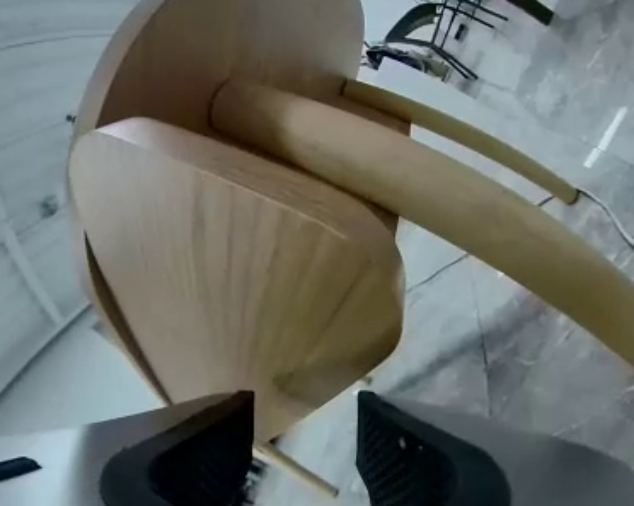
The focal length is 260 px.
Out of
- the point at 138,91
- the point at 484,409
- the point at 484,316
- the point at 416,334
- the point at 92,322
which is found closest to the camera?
the point at 138,91

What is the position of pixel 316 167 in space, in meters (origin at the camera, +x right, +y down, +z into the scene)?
(0.000, -0.038, 0.114)

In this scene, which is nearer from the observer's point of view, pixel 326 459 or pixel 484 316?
pixel 484 316

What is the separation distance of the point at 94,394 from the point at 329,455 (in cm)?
262.6

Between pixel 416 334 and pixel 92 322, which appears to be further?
pixel 92 322

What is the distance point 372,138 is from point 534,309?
500 mm

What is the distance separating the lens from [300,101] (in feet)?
0.383

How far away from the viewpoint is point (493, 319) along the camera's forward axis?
48.4 cm

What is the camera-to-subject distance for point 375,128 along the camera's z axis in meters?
0.108

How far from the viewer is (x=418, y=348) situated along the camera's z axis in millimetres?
702

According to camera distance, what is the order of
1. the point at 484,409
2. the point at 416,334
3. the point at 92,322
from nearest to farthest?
the point at 484,409
the point at 416,334
the point at 92,322

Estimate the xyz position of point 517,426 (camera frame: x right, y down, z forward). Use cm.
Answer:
(29.3, 24.2, 27.3)

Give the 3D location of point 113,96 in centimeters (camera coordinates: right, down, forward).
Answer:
(-7.2, -5.8, 6.9)

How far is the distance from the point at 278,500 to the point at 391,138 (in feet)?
5.263

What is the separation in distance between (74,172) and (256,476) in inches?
103.89

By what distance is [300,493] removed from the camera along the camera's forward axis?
817 millimetres

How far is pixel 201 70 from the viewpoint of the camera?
103 millimetres

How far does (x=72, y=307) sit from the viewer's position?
2.236 meters

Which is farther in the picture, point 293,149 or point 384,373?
point 384,373

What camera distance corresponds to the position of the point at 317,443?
3.296 feet

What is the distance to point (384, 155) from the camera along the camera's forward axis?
0.336 ft

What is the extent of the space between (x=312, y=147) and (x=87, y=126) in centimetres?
9.0

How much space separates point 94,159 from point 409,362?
80.6 cm
